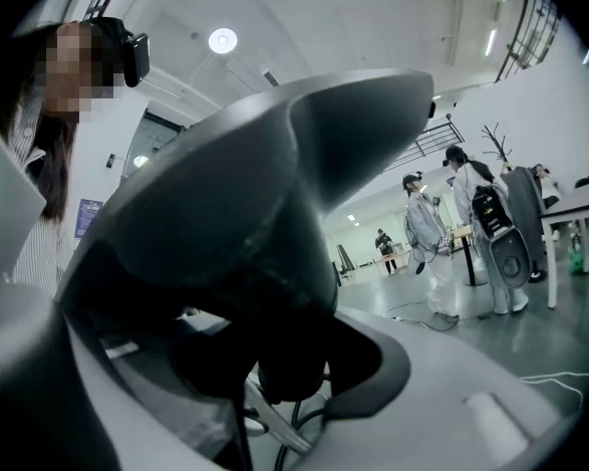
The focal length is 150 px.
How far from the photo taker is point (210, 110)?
8.515 feet

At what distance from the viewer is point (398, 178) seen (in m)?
3.82

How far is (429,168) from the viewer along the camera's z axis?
3.34m

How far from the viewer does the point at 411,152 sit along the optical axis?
3.63 m

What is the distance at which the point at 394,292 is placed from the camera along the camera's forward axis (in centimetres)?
254.4

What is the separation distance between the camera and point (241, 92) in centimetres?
269.3

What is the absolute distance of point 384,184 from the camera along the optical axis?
4.02 meters
